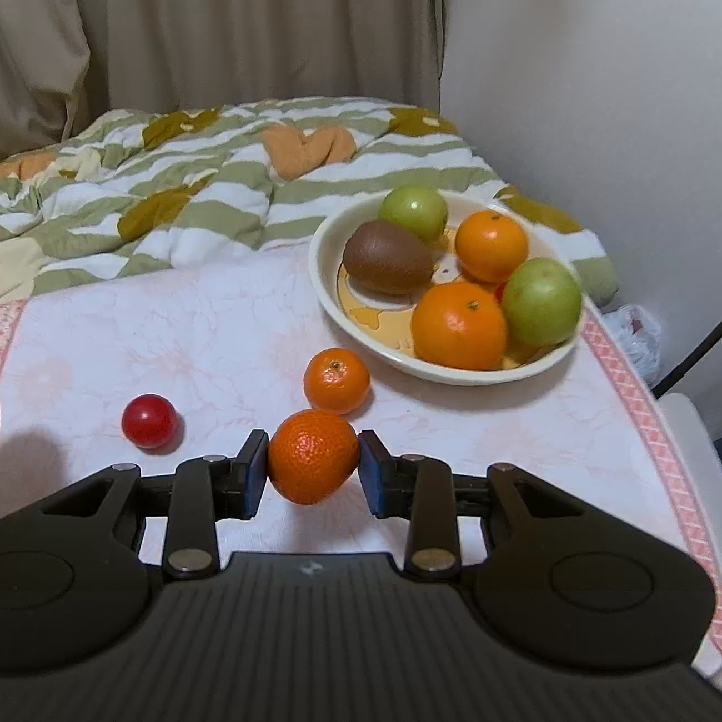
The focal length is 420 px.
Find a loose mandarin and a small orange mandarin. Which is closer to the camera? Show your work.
Loose mandarin: at (337, 381), depth ≈ 22.2 cm
Small orange mandarin: at (313, 455), depth ≈ 12.1 cm
Depths: 12.1 < 22.2
Closer: small orange mandarin
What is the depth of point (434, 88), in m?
1.134
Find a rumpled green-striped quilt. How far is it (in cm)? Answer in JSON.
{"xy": [137, 194], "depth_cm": 77.8}
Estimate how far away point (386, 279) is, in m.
0.273
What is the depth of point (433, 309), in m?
0.227
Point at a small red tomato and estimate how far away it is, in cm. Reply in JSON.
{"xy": [149, 421], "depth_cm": 21.3}
